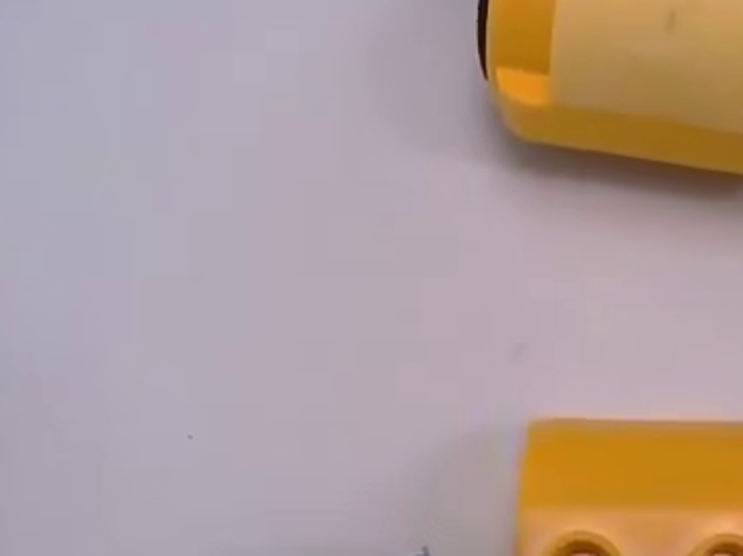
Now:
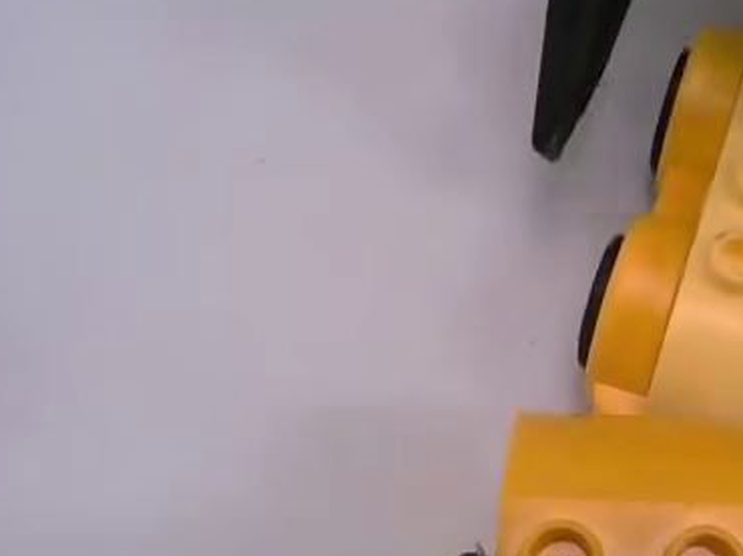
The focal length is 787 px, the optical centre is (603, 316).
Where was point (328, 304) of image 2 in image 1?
[228, 39]
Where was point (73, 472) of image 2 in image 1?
out of view
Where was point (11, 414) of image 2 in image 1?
out of view
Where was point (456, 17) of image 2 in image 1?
out of view
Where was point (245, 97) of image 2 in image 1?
out of view
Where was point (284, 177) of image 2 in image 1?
out of view
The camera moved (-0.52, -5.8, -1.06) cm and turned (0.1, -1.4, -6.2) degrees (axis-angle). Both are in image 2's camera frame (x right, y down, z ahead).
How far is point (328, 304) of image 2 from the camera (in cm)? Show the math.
Match in image 1: (228, 39)
Lens distortion: small
With the camera's turn undone = (228, 39) rotated by (-0.1, 1.4, 6.2) degrees = (283, 6)
Disparity in y = 6 - 304 = -298 px
Pixels from centre = 6 - 316 = -310 px
Depth = (focal length * move down - pixels from centre * move ahead) / disparity = (787 * (-5.8) - (-310) * (-1.06)) / (-298) = (-4564.6 - 328.6) / (-298) = -4893.2 / (-298) = 16.4 cm
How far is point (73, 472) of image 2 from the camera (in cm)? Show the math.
Match in image 1: out of view, so can't triangulate
Estimated depth ≈ 14.6 cm
